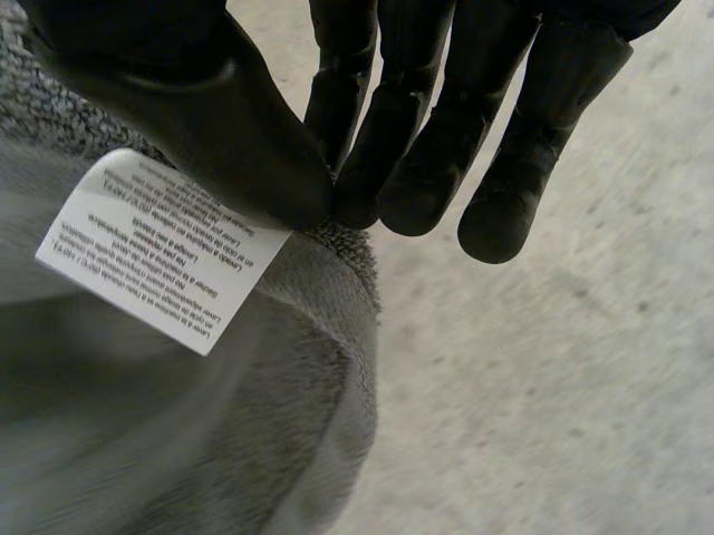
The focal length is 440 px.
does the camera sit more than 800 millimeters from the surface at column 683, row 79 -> no
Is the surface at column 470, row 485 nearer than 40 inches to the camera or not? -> yes
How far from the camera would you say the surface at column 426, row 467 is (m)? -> It's about 0.460 meters away.
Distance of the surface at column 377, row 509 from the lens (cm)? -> Somewhere near 45.6 centimeters.
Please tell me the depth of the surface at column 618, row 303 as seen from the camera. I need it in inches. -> I'd say 18.5 inches.
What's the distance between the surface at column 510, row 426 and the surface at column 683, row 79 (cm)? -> 44.9 centimeters
